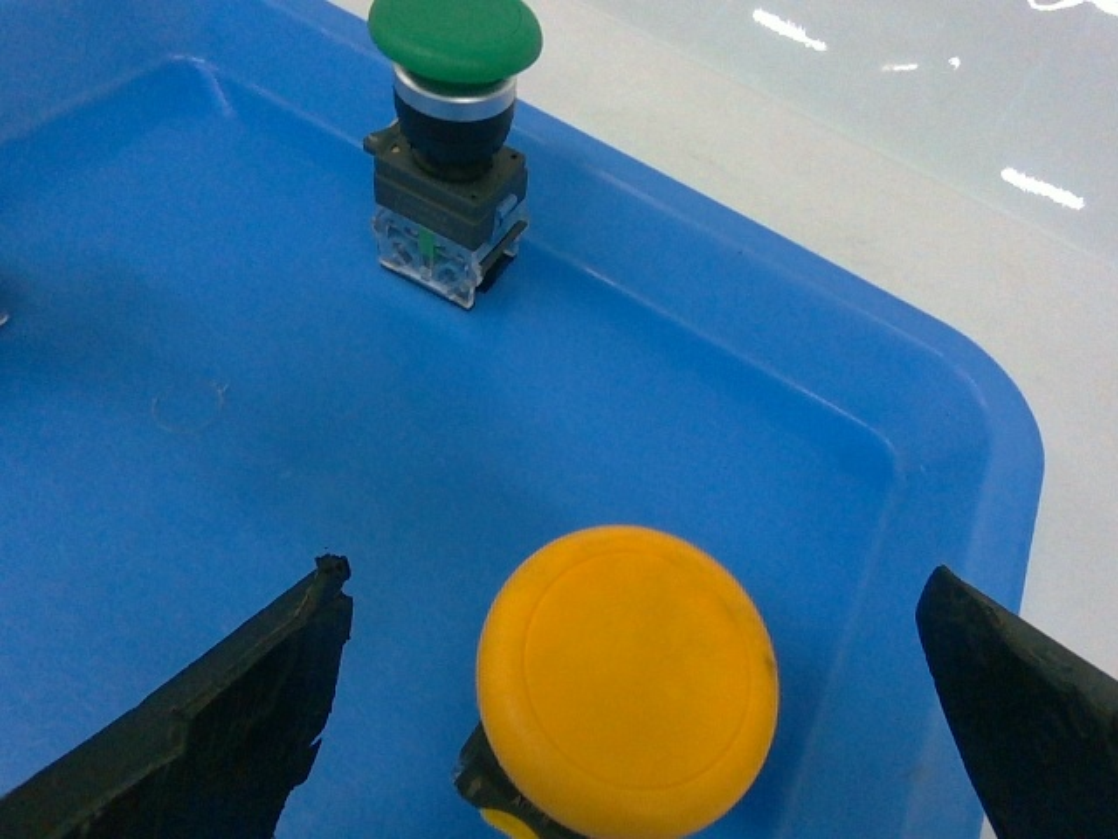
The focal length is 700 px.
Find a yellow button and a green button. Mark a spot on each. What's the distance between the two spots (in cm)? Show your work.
Yellow button: at (626, 665), depth ≈ 8.5 cm
Green button: at (451, 42), depth ≈ 15.1 cm
Gap across the image ≈ 11.8 cm
Depth gap = 15.1 - 8.5 = 6.6 cm
Straight-line distance = √(gap across the image² + depth gap²) = √(11.8² + 6.6²) = 13.5 cm
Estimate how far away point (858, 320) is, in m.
0.202
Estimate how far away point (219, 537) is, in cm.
16.1
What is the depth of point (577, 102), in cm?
28.6
